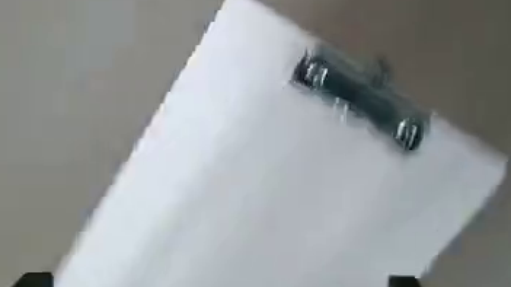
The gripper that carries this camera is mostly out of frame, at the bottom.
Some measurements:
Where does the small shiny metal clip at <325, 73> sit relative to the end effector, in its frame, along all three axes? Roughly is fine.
right 51 millimeters, then up 40 millimeters, then forward 224 millimeters
